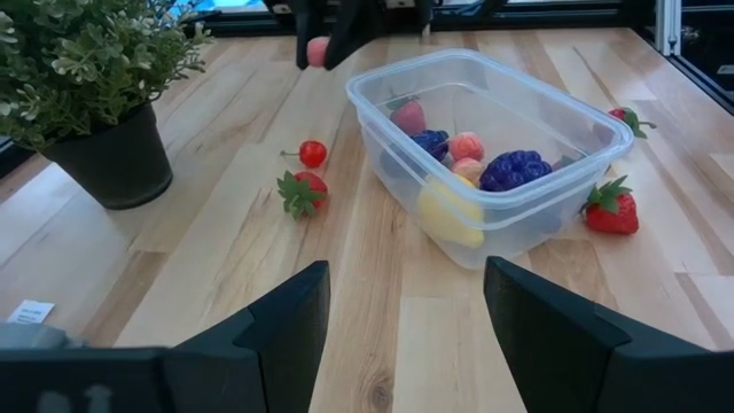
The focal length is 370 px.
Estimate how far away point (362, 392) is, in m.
0.200
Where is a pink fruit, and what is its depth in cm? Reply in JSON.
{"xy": [465, 143], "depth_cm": 31.5}
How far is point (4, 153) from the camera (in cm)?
37.5
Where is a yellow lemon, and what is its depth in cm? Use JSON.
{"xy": [444, 227], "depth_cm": 24.0}
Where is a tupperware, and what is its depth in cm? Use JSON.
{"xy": [479, 98], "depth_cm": 31.5}
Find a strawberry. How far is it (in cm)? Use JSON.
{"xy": [610, 208], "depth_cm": 25.5}
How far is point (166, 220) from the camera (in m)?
0.309
